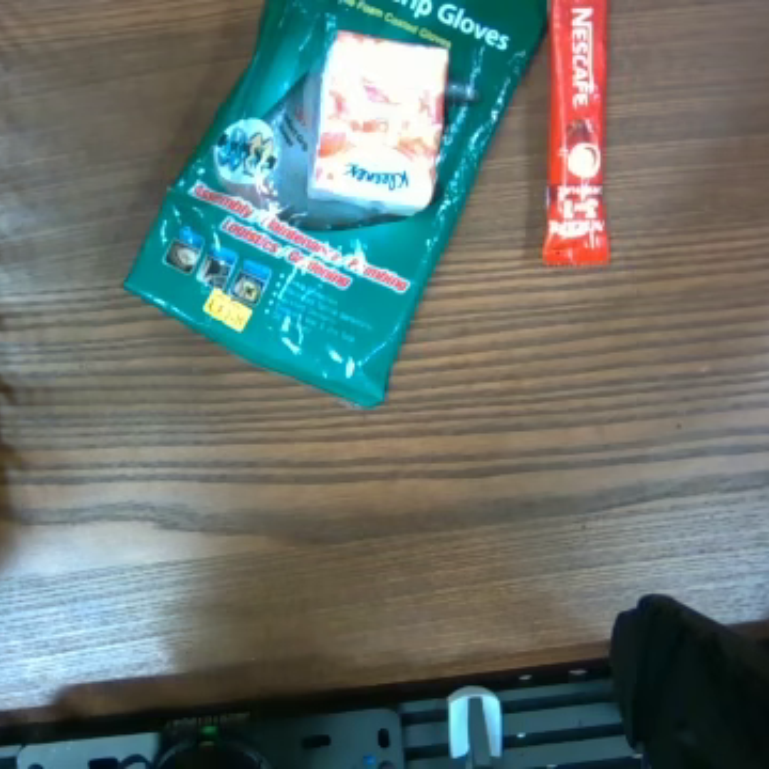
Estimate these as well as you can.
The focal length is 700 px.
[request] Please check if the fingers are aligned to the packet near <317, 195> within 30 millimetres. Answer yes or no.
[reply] yes
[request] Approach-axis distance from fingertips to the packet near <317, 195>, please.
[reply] ~10 inches
